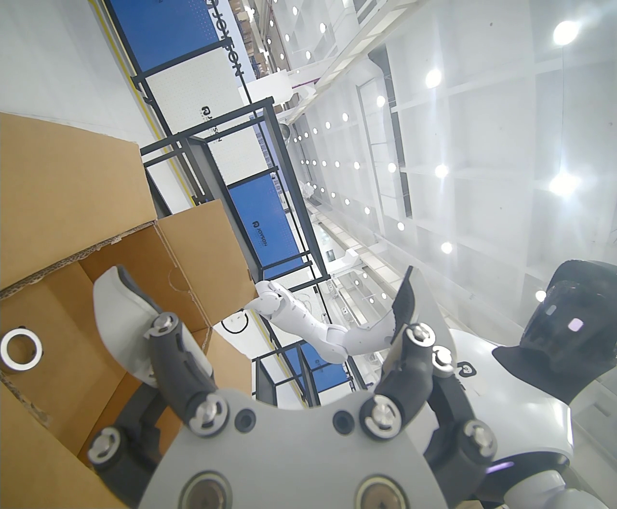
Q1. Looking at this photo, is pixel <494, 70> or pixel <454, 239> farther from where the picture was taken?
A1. pixel <454, 239>

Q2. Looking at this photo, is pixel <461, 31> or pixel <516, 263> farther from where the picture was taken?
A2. pixel <516, 263>

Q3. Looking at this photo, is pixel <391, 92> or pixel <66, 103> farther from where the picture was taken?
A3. pixel <391, 92>

